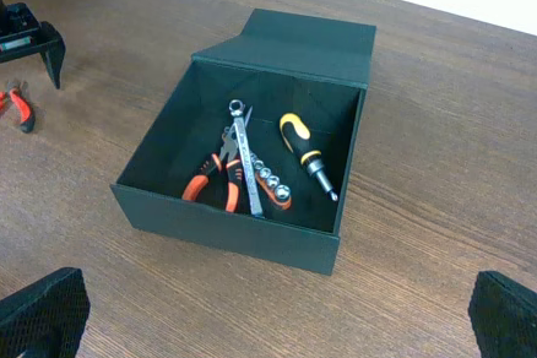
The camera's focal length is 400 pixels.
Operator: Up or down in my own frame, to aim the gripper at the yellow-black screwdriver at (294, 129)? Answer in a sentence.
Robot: In the gripper's own frame, the vertical direction toward the yellow-black screwdriver at (294, 129) is down.
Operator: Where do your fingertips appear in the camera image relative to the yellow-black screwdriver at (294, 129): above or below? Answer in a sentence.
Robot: In the camera image, the fingertips are below the yellow-black screwdriver at (294, 129).
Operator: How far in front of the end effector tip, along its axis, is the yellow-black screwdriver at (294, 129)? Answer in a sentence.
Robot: Ignoring sideways offset, the yellow-black screwdriver at (294, 129) is ahead of the fingertips along the approach axis by 34.7 centimeters.
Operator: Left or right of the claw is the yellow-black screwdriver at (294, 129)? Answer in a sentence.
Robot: To center on the yellow-black screwdriver at (294, 129), the arm must translate right.
